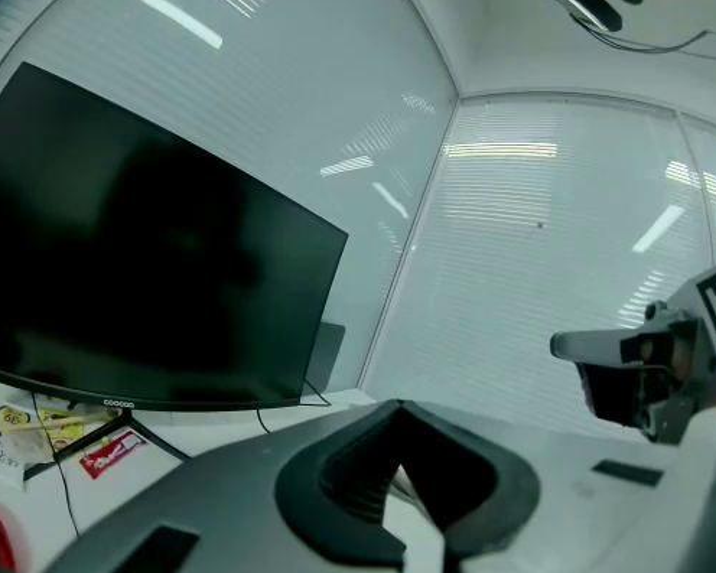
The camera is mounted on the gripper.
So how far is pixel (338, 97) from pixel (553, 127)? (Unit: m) 0.931 meters or so.
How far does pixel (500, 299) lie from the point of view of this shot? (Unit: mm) Looks like 634 millimeters.
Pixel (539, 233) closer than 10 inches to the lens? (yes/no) no
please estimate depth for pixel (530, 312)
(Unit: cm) 55.9 centimeters or so.
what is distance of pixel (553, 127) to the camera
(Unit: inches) About 24.1 inches.
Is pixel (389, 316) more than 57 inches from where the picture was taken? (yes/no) no
